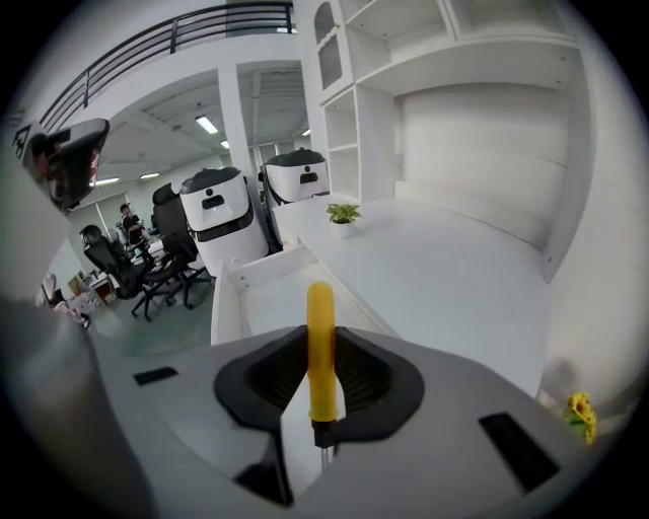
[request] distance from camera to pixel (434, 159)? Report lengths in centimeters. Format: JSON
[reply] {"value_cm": 52.4}
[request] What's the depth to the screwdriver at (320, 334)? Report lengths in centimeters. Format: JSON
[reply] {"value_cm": 9.9}
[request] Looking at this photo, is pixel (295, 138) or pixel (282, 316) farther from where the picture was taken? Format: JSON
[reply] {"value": "pixel (295, 138)"}
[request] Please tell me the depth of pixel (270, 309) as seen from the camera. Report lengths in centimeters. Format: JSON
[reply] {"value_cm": 36.6}
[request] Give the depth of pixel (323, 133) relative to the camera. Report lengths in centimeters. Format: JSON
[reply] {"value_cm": 129.1}
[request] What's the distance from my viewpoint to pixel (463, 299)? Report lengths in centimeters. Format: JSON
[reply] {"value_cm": 18.1}
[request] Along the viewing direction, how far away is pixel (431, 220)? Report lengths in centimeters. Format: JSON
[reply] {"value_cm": 43.0}
